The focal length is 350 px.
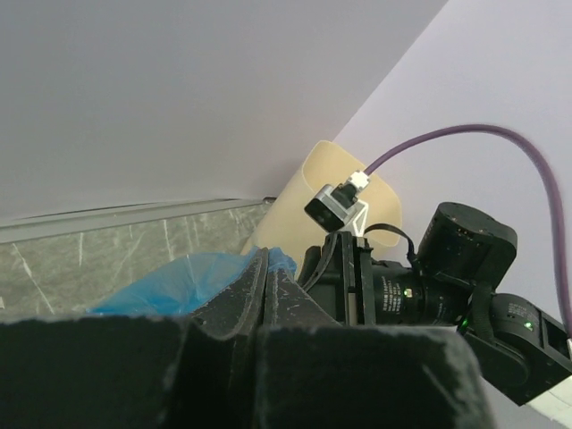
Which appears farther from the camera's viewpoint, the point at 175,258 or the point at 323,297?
the point at 175,258

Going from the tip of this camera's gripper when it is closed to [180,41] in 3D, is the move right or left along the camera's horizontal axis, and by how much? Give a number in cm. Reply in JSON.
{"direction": "left", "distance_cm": 12.4}

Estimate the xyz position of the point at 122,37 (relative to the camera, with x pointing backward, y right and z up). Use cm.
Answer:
(-39.3, -18.4, 20.4)

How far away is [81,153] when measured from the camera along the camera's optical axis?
0.504m

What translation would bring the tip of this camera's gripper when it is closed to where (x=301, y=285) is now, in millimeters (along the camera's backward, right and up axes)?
(-171, 21, -45)

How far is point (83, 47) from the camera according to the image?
381mm

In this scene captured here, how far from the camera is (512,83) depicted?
1.912 ft

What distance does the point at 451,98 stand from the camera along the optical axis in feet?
2.127

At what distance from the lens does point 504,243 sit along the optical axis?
10.93 inches

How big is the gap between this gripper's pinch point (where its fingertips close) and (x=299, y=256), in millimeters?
461

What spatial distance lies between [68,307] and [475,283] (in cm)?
51.8

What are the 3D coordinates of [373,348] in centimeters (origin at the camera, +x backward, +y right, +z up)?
(-3.3, 0.8, -1.2)

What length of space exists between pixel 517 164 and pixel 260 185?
0.528m

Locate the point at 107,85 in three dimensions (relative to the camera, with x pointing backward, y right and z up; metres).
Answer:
(-0.434, -0.222, 0.165)

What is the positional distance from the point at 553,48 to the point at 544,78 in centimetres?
4.3

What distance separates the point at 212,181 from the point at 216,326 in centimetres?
68.9

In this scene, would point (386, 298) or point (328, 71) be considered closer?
point (386, 298)

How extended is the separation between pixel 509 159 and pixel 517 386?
445 millimetres

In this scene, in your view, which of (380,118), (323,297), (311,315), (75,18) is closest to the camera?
(311,315)

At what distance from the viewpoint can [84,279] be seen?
533mm

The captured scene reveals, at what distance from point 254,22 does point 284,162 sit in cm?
38.0

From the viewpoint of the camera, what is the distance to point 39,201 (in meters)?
0.541

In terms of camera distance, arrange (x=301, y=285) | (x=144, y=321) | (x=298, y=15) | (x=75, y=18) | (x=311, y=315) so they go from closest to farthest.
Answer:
(x=144, y=321), (x=311, y=315), (x=301, y=285), (x=75, y=18), (x=298, y=15)

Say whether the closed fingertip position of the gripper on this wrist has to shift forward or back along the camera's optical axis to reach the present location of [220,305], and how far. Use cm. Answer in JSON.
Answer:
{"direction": "back", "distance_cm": 6.2}

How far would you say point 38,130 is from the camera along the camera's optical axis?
438 millimetres

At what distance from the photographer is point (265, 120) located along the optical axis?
2.150 feet

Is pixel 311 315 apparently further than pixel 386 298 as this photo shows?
No
